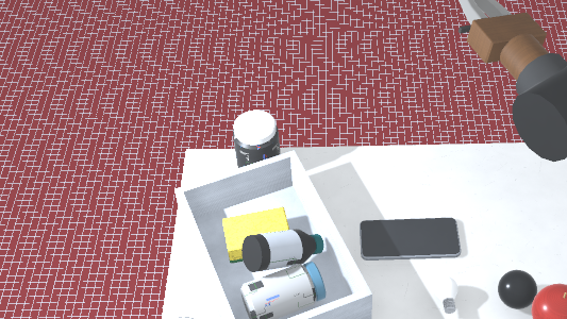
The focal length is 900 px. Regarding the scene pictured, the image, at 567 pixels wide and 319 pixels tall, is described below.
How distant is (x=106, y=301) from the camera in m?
2.434

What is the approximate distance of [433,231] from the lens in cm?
140.6

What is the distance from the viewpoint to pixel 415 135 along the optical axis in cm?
276.6

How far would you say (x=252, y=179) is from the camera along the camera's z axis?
56.92 inches

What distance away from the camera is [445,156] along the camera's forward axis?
152.0 cm

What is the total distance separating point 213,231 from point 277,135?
18.3 centimetres

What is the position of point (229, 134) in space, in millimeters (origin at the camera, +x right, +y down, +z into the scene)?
(-169, -78, 2820)

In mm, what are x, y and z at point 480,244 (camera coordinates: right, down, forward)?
(307, 132, 1394)

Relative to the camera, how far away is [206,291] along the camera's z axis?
4.493 feet

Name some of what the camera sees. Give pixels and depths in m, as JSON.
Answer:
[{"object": "jar", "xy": [283, 292], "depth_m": 1.286}, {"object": "bottle", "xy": [279, 249], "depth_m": 1.297}, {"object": "phone", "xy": [410, 238], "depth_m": 1.400}, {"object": "ball", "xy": [517, 289], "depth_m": 1.273}]

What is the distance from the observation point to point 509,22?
1.259 metres

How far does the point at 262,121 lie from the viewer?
144.4 cm

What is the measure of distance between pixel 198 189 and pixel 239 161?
0.313 ft
